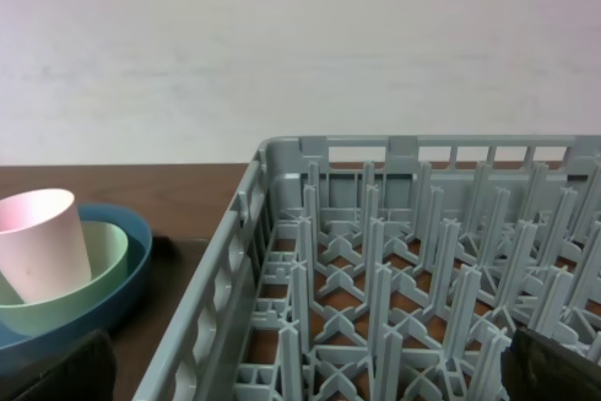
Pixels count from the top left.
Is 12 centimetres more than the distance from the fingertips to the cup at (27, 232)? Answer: No.
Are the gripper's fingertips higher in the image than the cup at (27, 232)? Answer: No.
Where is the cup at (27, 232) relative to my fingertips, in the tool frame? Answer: Left: 20.5 centimetres, then down: 5.9 centimetres, then forward: 18.9 centimetres.
